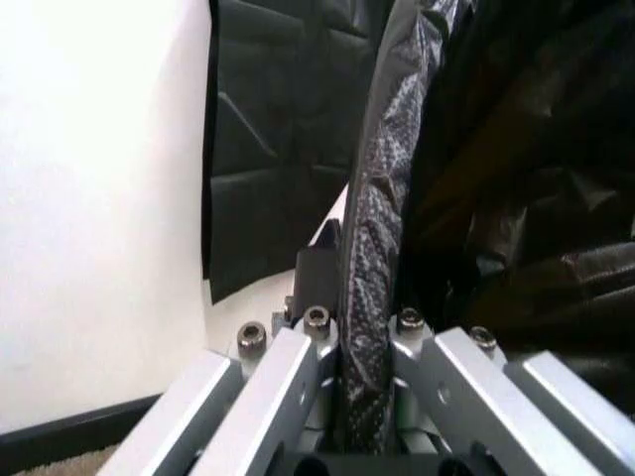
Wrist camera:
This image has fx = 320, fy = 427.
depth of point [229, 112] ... 30.8 centimetres
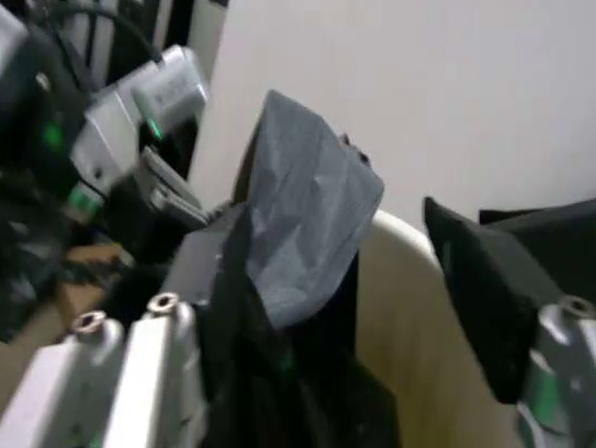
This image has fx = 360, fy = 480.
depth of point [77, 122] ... 20.5 centimetres
